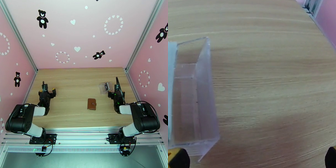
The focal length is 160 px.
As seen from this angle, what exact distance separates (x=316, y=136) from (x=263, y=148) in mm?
67

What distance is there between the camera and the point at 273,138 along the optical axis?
0.168m

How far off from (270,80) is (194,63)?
0.106 m

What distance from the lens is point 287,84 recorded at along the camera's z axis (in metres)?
0.216

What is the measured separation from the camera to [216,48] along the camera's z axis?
23.6 cm

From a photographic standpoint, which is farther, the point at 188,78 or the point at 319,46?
the point at 319,46

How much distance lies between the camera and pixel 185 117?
0.165 meters

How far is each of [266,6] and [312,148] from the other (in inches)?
12.42

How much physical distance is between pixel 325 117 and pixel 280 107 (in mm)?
63

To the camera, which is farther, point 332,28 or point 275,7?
point 332,28

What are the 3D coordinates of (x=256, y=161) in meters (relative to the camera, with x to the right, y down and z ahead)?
(0.005, 0.078, 0.150)

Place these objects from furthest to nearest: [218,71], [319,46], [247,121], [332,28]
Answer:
1. [332,28]
2. [319,46]
3. [218,71]
4. [247,121]

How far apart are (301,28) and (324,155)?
0.829 feet

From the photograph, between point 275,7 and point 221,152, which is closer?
point 221,152

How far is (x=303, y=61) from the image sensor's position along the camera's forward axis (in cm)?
25.1

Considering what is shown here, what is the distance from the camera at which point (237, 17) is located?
11.69 inches

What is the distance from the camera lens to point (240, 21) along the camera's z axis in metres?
0.291

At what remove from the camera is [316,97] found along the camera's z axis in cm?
21.1

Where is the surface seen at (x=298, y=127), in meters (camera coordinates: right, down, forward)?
(0.054, 0.051, 0.180)

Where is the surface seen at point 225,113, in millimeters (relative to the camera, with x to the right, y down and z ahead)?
(-29, 33, 178)

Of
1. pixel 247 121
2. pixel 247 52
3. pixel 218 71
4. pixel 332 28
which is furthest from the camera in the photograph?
pixel 332 28

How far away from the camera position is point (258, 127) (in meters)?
0.173

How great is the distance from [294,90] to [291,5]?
274 mm
